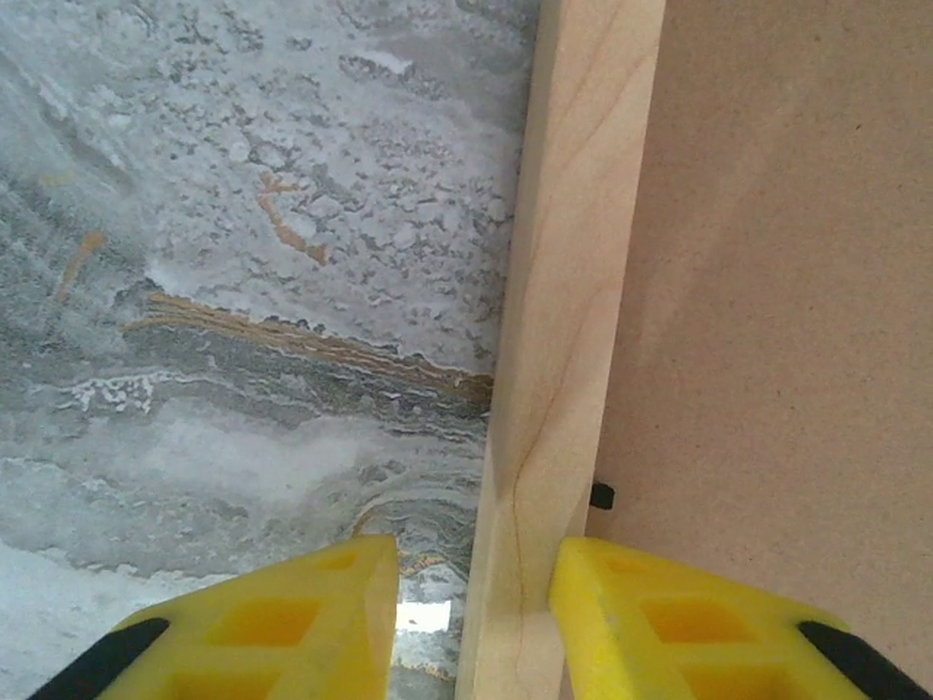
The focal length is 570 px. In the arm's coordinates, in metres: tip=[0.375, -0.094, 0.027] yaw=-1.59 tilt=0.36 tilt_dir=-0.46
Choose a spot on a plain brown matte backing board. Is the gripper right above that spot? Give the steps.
Plain brown matte backing board: at (766, 455)
Where the gripper would land: (481, 565)
Gap right in the image ≈ 0.058 m
Gap up in the image ≈ 0.012 m
Image right, in the arm's axes = (cos(yaw), sin(yaw)) = (cos(-1.59), sin(-1.59)) = (-0.019, -1.000)
Image up, in the arm's axes = (-sin(yaw), cos(yaw)) = (1.000, -0.019)
Move = gap right * image right + gap up * image up = 0.058 * (-0.019, -1.000) + 0.012 * (1.000, -0.019) = (0.011, -0.058) m
New position = tip + move = (0.375, -0.094) + (0.011, -0.058) = (0.386, -0.152) m
Length of the move = sqrt(0.011^2 + (-0.058)^2) = 0.059 m
Lined up (within 0.02 m)? 0.059 >= 0.02, so no
